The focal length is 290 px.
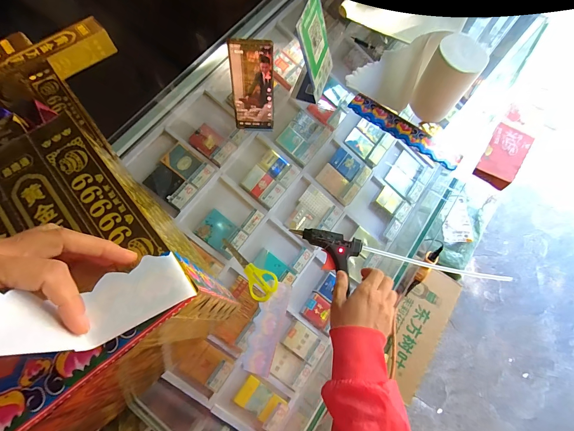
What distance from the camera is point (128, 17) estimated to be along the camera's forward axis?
4.285ft

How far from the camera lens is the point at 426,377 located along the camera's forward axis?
1.19m

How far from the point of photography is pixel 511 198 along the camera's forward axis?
146.4 centimetres

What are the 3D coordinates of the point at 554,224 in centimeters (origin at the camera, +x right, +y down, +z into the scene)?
(120.7, 4.2, 132.7)

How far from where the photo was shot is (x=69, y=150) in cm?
27.8

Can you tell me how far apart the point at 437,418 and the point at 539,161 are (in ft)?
4.22

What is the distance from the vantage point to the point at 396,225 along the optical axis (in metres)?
0.72

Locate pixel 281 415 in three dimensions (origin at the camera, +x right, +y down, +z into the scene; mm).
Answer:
(-11, 399, 587)

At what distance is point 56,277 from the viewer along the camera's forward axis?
0.18 meters

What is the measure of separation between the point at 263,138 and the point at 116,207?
1.481 feet

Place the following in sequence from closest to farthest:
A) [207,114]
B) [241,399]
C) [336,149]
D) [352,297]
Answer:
1. [352,297]
2. [241,399]
3. [207,114]
4. [336,149]

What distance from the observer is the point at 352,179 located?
0.70 metres

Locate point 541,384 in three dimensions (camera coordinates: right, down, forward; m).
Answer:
(0.987, 0.656, 1.137)

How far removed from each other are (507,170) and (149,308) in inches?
36.85

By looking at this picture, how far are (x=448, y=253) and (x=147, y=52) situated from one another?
60.14 inches

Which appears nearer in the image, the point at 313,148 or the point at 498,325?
the point at 313,148

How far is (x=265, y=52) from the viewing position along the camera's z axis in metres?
0.47

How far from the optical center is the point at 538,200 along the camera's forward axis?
4.289 feet

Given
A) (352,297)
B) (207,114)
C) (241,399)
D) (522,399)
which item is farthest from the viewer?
(522,399)

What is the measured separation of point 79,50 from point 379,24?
2.007 feet

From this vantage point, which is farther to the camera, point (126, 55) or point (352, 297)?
point (126, 55)

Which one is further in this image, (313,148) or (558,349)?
(558,349)

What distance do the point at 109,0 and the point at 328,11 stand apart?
42.83 inches
